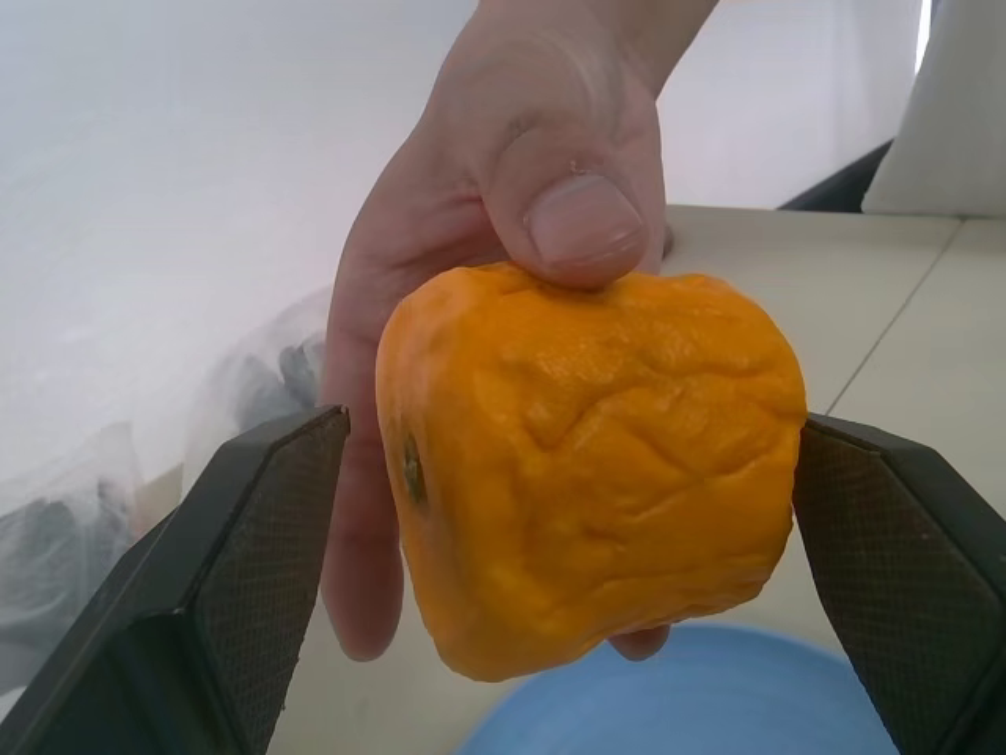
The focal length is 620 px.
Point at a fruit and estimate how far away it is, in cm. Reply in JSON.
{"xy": [590, 480], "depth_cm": 7.5}
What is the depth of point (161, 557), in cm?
6.2
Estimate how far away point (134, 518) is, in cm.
42.8
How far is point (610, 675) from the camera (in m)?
0.255
